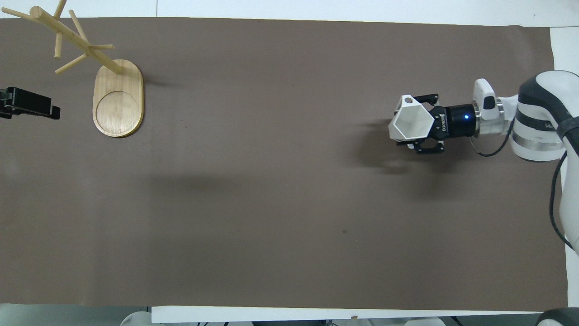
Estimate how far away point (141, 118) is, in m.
0.850
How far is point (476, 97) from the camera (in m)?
0.661
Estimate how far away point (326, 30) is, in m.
0.883
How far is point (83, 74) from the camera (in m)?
0.877
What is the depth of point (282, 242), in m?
0.837
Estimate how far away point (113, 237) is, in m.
0.823
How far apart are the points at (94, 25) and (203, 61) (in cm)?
33.2
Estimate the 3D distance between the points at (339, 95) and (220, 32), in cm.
38.3
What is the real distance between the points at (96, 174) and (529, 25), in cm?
129.3
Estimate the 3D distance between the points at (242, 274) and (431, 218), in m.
0.536
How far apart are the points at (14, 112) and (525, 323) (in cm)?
214.0
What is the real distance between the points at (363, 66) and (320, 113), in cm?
18.4
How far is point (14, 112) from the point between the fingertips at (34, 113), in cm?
7.8
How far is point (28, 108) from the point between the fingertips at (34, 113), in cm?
10.5
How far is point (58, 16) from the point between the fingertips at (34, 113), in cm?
22.7
